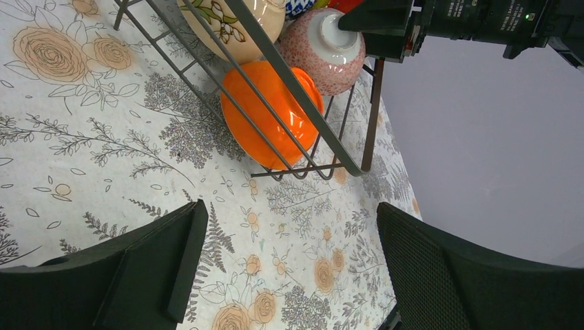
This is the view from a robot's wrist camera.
How far must the jaws travel forward to reach the level of the pink-red patterned bowl near (323, 49)? I need it in cm. Just the number. 25.4
Left or right of the gripper: the dish rack near (244, 15)? left
left or right of the gripper, the pink-red patterned bowl near (323, 49)? right
